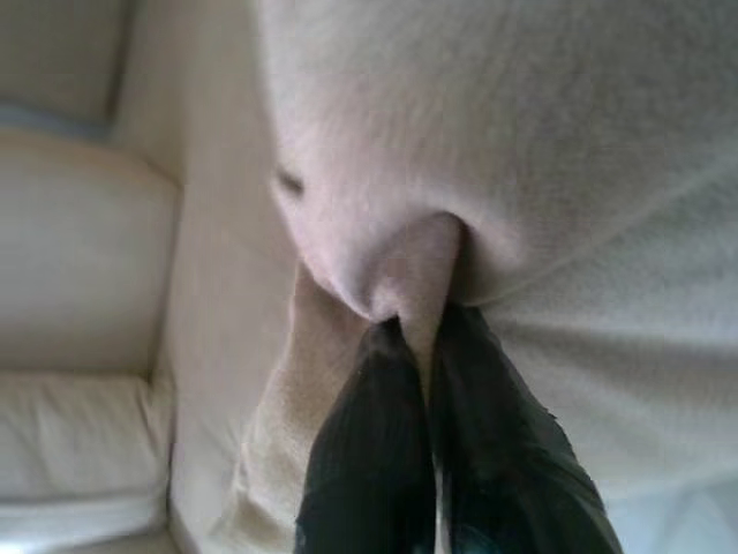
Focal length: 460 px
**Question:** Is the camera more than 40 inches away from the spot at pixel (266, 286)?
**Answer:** No.

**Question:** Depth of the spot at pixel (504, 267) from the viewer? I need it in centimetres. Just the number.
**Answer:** 7.0

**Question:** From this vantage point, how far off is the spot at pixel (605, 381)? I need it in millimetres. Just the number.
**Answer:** 106

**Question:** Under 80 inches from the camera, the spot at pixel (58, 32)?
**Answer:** Yes.

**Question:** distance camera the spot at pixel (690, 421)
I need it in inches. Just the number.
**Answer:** 4.3

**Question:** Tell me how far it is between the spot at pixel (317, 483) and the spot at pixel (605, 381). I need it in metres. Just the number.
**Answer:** 0.075

